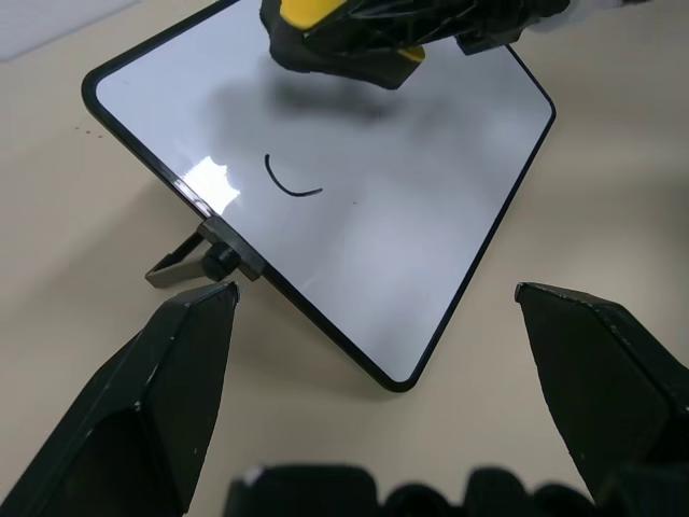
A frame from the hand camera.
(1) Which sits in front relative to the camera, pixel column 512, row 92 or pixel column 113, row 365?
Solution: Pixel column 113, row 365 sits closer.
(2) Which sits in front relative to the camera, pixel column 325, row 448 or pixel column 445, row 177?
Solution: Pixel column 325, row 448 sits closer.
(3) Which sits in front relative to the camera, pixel column 421, row 336 or pixel column 484, row 263?
Solution: Pixel column 421, row 336 sits closer.
(4) Find the distance between pixel column 324, row 87 and the camera. A rough figure will do.
Solution: 23 centimetres.
(5) Estimate, in the real 3D scene, the distance from pixel column 484, row 263 to pixel column 325, row 448. A rough figure will do.
Solution: The distance is about 14 centimetres.
(6) Find the real distance, not the image one, between pixel column 512, row 92 and pixel column 324, row 87. A rough figure will do.
Solution: It's about 16 centimetres.
